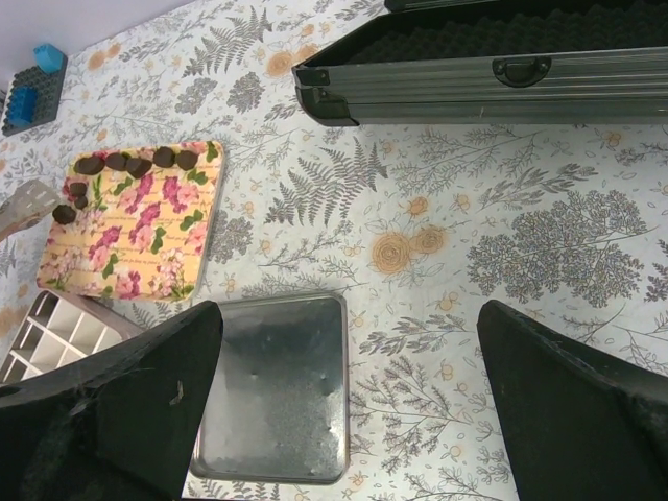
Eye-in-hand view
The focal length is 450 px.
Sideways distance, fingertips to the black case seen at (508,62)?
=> right by 10 cm
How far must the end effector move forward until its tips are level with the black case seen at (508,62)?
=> about 18 cm
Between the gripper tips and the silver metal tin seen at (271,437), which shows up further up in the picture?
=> the gripper tips
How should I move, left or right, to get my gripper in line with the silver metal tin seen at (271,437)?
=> left
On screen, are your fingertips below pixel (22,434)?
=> no
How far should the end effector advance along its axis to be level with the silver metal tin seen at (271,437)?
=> about 7 cm
